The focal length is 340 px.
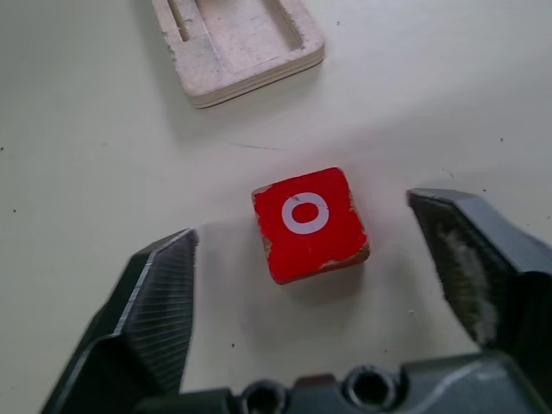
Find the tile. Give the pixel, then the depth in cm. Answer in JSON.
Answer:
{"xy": [310, 222], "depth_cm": 10.4}

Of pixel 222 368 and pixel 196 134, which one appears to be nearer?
pixel 222 368

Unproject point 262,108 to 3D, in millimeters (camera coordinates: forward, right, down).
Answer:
(133, -3, -39)

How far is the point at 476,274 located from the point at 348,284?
0.04m

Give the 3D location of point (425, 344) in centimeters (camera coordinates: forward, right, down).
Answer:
(10.1, 4.6, 4.1)

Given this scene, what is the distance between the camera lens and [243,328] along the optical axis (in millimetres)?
107

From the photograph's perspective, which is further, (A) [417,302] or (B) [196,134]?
(B) [196,134]

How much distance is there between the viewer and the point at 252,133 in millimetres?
130

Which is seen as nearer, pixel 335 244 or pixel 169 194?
pixel 335 244

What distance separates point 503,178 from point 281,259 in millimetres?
81

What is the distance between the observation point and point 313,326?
10.7cm

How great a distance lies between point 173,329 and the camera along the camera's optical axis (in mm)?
79

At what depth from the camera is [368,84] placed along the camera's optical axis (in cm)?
13.2

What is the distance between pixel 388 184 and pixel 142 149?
9.3 cm

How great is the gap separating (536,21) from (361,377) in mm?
156

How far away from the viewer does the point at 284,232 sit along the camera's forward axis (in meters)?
0.10

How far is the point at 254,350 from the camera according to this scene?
0.342ft

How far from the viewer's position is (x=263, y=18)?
14.2cm
